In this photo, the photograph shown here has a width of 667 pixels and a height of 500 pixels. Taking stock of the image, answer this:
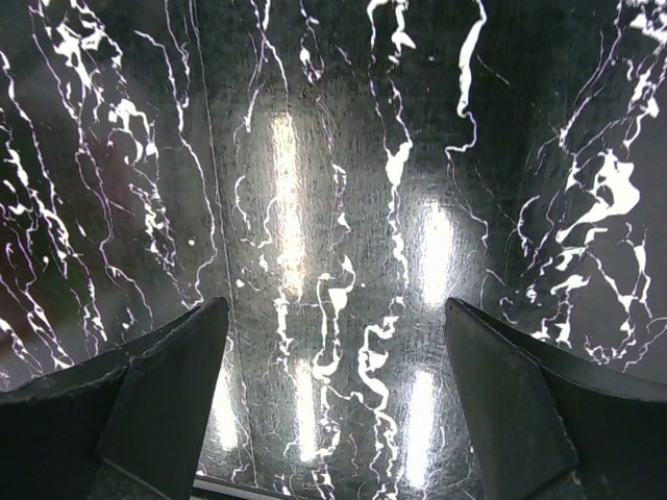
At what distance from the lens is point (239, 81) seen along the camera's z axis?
255 mm

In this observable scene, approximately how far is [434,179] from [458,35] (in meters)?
0.080

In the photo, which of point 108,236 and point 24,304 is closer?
point 108,236

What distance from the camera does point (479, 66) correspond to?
0.221m

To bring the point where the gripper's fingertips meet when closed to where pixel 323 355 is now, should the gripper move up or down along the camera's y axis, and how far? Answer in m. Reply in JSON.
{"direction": "down", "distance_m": 0.064}

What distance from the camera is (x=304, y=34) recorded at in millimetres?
235

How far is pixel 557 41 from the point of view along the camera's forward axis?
208mm

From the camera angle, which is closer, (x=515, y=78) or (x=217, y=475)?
(x=515, y=78)

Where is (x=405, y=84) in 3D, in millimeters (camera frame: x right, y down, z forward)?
(39, -98, 234)

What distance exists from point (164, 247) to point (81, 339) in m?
0.161

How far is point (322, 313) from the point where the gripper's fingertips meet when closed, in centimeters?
17.0

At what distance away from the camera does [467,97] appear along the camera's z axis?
0.229m

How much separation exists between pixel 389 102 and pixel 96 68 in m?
0.199

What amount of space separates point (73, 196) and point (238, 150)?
0.154 meters

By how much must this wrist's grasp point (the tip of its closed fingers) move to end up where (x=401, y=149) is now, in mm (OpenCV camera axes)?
(41, -84, 101)

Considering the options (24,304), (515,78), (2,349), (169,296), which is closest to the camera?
(515,78)

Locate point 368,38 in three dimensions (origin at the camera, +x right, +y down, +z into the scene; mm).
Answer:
(17, -122, 228)

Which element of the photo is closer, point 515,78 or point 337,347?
point 515,78

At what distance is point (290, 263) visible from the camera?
0.303 metres

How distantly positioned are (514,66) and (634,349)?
0.202 metres

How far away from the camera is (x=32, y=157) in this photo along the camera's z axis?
317 mm

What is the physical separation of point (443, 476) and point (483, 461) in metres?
0.296

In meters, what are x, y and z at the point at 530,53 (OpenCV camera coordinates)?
(0.102, -0.106, 0.213)

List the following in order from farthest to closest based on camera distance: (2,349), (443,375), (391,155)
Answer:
(2,349) > (443,375) > (391,155)

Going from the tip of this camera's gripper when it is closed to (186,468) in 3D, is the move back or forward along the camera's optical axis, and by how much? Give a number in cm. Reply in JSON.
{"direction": "back", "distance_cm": 3.9}

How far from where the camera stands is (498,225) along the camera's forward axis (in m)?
0.256

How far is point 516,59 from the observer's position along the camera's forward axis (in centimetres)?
21.6
